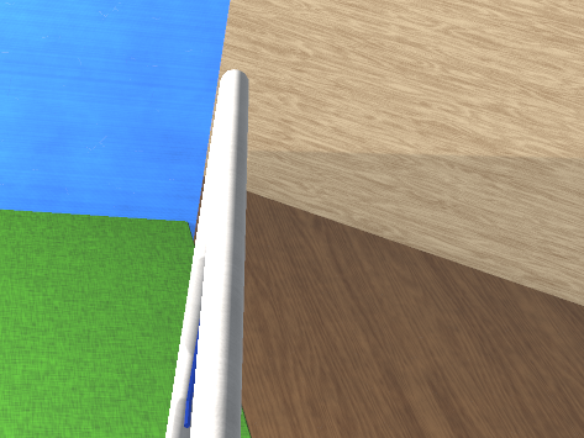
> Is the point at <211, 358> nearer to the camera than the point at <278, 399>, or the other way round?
the point at <211, 358>
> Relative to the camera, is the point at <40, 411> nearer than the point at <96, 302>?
yes
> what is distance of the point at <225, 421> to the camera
389 millimeters
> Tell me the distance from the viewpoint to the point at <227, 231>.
511 millimeters
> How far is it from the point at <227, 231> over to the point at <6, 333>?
844 millimeters
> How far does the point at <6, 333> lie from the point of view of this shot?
1302 millimeters
